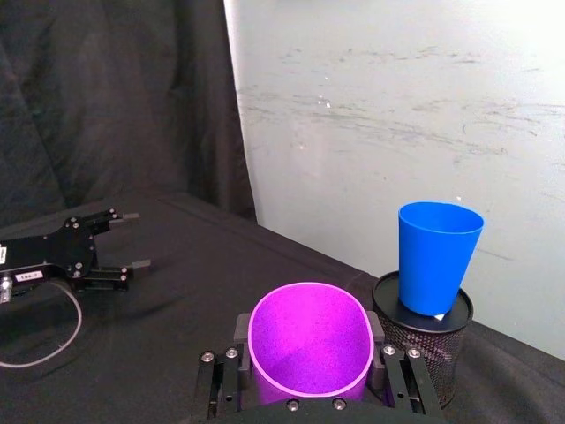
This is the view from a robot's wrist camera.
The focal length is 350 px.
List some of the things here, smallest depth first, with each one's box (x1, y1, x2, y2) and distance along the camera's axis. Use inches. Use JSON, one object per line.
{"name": "blue cup", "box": [398, 201, 484, 316], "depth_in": 9.9}
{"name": "black mesh pen holder", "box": [373, 271, 473, 407], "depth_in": 10.7}

